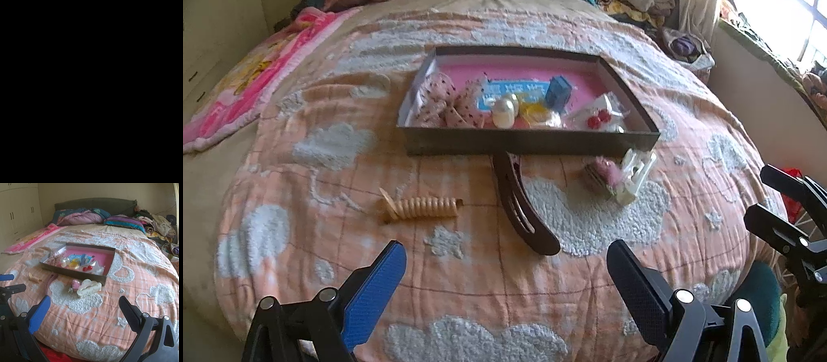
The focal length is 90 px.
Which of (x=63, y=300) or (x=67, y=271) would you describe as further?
(x=67, y=271)

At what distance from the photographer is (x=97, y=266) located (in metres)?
0.304

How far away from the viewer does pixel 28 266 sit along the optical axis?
0.377m

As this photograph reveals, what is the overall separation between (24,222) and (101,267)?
2720 millimetres

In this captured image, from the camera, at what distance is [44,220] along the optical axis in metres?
2.263

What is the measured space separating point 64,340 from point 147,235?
1.740 m

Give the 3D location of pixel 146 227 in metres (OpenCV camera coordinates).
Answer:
(1.045, -0.807, 1.141)

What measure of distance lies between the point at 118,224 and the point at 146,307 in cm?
119.3

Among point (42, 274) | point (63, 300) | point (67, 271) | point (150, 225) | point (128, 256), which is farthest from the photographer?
point (150, 225)

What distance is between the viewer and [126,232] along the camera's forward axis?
847mm

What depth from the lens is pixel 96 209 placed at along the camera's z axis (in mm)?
1147

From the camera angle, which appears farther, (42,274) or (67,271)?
(42,274)

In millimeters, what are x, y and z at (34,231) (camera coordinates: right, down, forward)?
(-1063, -806, 1318)

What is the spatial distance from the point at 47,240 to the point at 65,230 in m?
0.380

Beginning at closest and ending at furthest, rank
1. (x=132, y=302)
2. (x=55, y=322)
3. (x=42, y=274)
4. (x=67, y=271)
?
(x=55, y=322)
(x=132, y=302)
(x=67, y=271)
(x=42, y=274)

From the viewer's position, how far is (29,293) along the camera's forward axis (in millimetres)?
259

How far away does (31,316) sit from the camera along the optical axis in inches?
2.50

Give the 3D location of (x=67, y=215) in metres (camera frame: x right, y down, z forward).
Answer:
(-0.351, -0.955, 1.167)

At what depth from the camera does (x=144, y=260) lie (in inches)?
15.24

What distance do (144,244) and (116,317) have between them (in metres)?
0.634

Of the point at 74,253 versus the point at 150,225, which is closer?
the point at 74,253

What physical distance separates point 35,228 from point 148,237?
10.075 feet

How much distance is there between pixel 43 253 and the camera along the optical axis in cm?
47.7
